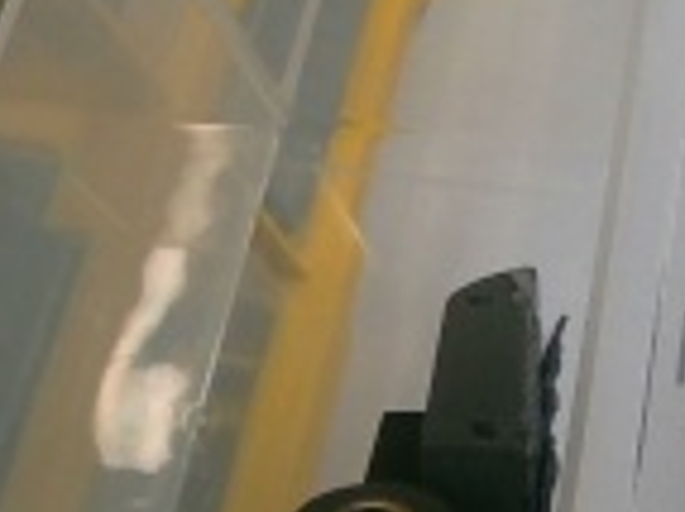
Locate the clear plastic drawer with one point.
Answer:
(241, 313)

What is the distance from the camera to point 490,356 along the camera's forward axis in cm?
8.8

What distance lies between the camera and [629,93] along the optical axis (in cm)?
8.8

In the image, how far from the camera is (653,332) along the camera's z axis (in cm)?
7.9

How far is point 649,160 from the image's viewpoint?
8.5cm
